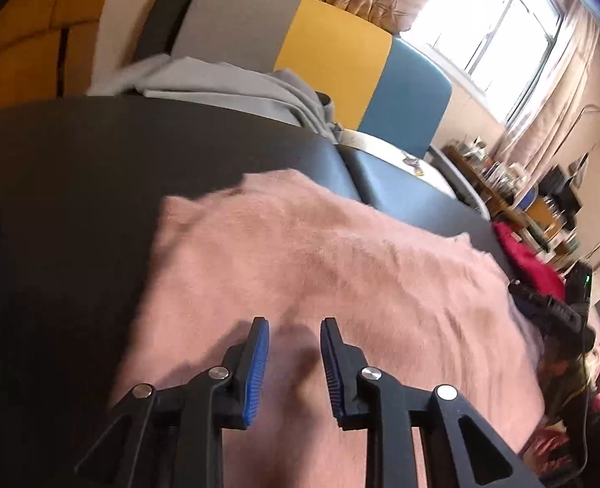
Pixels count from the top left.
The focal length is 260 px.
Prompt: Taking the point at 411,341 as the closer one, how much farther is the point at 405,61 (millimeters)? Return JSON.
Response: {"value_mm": 623}

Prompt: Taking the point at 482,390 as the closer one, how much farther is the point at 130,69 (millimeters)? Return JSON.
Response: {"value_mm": 327}

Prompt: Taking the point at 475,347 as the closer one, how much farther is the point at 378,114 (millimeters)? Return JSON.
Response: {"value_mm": 731}

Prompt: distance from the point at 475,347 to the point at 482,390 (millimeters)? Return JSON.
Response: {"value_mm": 39}

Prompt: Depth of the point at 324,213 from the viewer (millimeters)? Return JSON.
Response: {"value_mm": 196}

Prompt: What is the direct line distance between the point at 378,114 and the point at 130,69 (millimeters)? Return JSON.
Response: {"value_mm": 890}

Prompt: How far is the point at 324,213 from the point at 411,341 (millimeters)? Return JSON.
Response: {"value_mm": 114}

